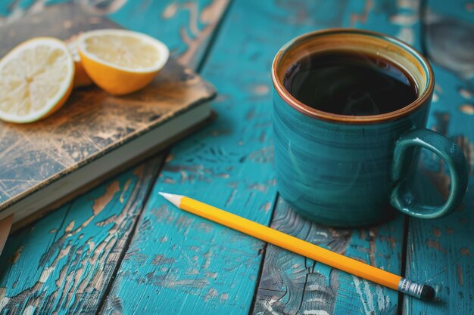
Q1. Width across the halved lemon at 121,59, please. Round it.
A1. The physical width of the halved lemon at 121,59 comes out to 2 inches.

Q2. What would you say the width of the teal ceramic mug is? Round it.
A2. A grasp on the teal ceramic mug requires a jaw opening of about 4 inches.

Q3. Exceeds 0.8 inches in width: the coffee mug handle? Write 1 for yes and 0 for no.
A3. 1

Q4. From end to end, how long is the black coffee? Round it.
A4. The span of the black coffee along its longest direction is 3 inches.

Q5. Tell me how far into the scene the yellow pencil sits, measured from the camera. Round it.
A5. Judging by eye, the yellow pencil is 18 inches from the camera.

